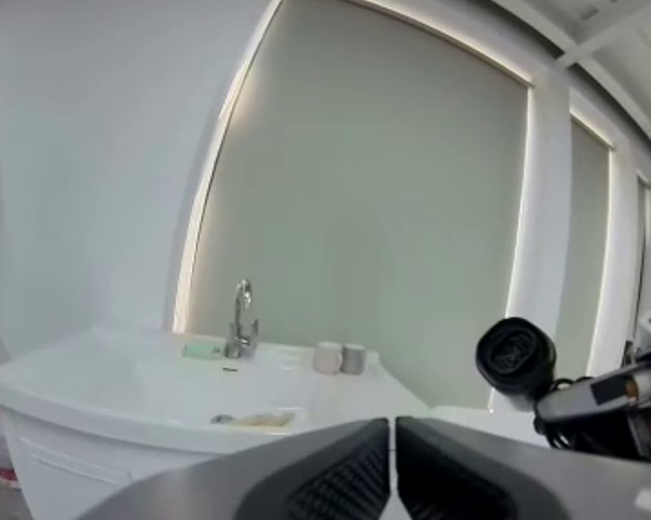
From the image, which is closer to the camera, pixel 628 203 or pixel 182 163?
pixel 182 163

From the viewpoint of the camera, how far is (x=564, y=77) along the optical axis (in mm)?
1220

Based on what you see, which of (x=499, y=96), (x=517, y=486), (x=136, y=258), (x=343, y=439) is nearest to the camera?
(x=517, y=486)

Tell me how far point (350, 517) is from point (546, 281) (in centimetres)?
151.5

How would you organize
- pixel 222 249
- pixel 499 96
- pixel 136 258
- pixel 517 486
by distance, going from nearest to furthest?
pixel 517 486 < pixel 136 258 < pixel 222 249 < pixel 499 96

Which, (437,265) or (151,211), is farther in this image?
(437,265)

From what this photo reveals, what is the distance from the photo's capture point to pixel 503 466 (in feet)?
0.168

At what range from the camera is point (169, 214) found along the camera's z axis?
0.895 m

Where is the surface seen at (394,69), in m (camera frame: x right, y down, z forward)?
(0.307, -0.976, 1.227)

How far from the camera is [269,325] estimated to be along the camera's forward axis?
107.7cm

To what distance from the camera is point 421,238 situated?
3.921 feet

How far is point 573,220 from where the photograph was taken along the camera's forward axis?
1.366 meters

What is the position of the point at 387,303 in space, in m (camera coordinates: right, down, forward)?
(0.265, 0.189, 1.153)

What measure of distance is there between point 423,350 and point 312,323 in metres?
0.534

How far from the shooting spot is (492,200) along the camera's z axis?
127.0 cm

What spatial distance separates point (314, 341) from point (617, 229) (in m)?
2.348

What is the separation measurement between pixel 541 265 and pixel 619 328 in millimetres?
1089

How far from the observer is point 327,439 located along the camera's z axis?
0.082 m

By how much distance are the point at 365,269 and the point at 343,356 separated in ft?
1.337

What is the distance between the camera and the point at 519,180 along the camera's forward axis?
130.8 cm

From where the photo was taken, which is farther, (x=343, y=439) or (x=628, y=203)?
(x=628, y=203)

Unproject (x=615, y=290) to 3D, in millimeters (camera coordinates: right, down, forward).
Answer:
(2097, 174, 1309)

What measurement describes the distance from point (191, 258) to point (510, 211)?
1.561 m
